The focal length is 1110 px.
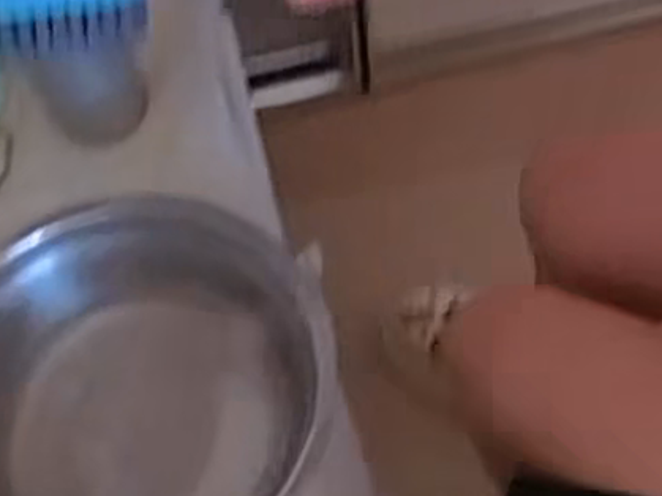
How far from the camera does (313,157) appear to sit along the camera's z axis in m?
1.166

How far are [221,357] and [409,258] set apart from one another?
0.622 meters

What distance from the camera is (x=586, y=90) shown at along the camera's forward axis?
1.178 metres

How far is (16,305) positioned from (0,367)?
3.8cm

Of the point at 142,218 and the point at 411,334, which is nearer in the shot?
the point at 142,218

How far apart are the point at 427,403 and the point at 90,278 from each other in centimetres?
58.8

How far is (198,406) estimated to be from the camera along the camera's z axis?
0.639 metres

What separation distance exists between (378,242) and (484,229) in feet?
0.403

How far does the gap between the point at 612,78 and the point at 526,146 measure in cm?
11.6

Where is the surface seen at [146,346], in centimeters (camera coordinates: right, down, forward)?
(-10.8, 5.8, 65.3)

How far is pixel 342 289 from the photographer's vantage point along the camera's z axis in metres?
1.240

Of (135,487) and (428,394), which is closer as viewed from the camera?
(135,487)

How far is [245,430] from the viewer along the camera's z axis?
62.9 cm

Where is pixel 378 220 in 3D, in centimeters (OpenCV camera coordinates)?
(5.3, -3.1, 122.1)

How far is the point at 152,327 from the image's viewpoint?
65.6 cm

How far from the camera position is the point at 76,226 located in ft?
2.062

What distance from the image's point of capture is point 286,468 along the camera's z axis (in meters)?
0.621

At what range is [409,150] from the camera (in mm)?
1187

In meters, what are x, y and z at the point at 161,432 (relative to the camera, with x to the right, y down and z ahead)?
(-0.095, 0.104, 0.633)

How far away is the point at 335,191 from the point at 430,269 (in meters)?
0.152

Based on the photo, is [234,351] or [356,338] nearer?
[234,351]
